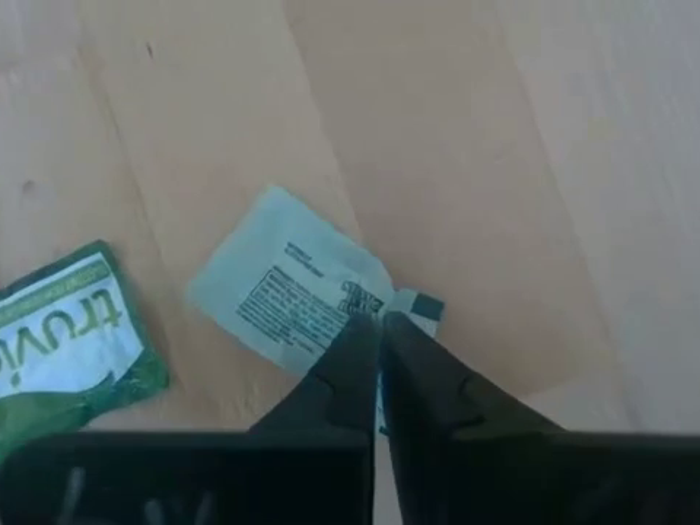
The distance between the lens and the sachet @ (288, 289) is 4.2 inches.
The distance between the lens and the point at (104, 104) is 4.2 inches.
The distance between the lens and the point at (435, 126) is 4.2 inches.
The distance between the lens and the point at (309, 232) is 4.2 inches.
